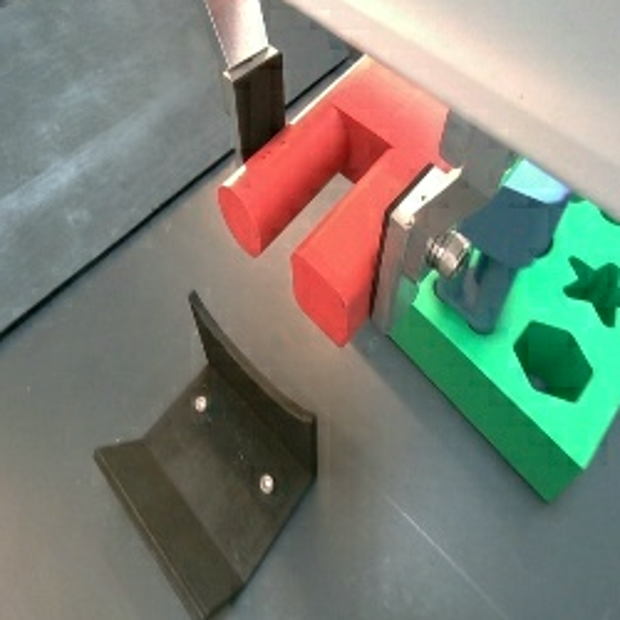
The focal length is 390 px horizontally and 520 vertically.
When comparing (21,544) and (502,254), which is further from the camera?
(21,544)

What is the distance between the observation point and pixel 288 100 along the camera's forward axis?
0.535 m

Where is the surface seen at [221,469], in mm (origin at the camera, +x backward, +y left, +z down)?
(-292, 67, 91)

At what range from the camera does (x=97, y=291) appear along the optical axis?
38.8 cm

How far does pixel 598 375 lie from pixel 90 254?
457 millimetres

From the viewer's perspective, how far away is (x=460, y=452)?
302mm

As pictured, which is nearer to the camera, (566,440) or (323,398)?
(566,440)

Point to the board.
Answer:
[527,363]

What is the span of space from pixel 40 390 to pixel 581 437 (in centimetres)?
42.3

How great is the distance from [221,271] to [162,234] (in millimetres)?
85

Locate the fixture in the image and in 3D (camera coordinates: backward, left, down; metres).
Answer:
(217, 477), at (-0.289, 0.070, 0.094)

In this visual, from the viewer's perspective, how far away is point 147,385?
33.5 cm

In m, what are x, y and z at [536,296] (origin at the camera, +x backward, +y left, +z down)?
(-0.310, -0.181, -0.008)

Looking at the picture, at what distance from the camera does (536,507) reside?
281 millimetres

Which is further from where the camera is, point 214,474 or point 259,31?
point 214,474

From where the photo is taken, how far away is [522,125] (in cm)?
6.5

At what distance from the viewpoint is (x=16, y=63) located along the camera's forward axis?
1.237 ft

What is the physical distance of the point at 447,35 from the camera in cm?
7.0

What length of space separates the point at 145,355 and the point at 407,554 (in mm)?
252
